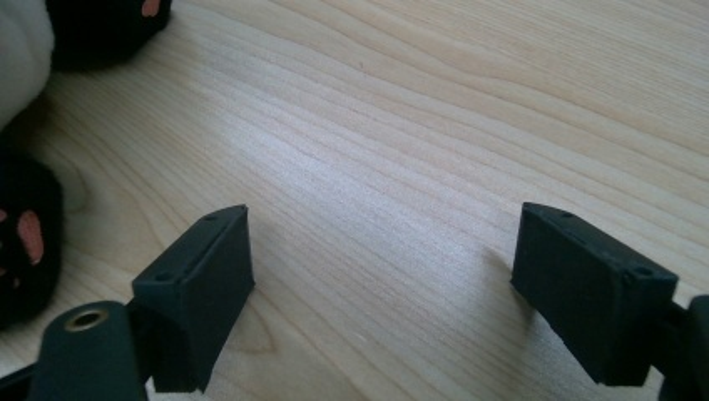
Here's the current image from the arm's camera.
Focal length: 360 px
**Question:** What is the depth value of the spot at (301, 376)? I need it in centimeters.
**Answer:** Estimated at 9.1 cm.

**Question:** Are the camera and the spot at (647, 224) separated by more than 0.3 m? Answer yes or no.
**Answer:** No

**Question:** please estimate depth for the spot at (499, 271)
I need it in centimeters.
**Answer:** The spot at (499, 271) sits about 10.5 cm away.

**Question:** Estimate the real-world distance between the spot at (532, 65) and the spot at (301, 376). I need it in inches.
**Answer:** The distance is about 5.6 in.

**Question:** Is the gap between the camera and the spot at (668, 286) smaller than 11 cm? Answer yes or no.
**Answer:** Yes

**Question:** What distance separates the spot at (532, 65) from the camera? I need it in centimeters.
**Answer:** The camera is 14.6 cm from the spot at (532, 65).

